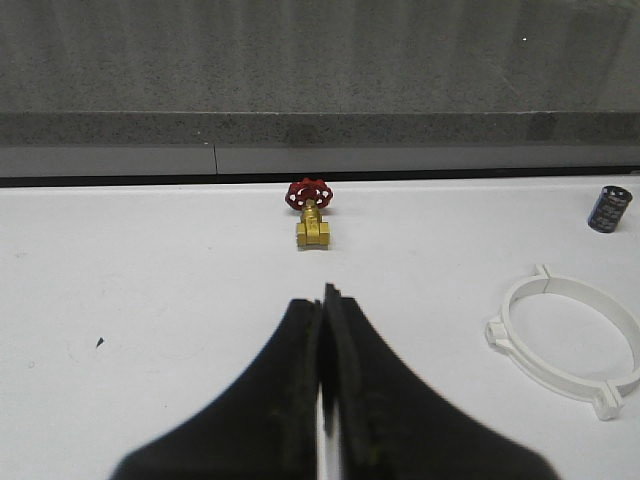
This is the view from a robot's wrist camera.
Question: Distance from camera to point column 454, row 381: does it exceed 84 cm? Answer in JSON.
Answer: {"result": false}

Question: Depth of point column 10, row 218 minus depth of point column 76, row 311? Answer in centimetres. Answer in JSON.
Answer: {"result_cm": 9.5}

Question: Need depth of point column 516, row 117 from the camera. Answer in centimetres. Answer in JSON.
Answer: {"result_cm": 56.0}

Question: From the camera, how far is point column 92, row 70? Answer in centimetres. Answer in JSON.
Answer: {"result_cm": 59.9}

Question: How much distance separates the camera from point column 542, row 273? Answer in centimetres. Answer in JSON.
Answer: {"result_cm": 47.1}

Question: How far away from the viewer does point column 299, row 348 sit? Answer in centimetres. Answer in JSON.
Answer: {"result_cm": 9.4}

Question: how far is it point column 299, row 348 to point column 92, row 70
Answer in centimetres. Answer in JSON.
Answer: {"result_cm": 60.8}

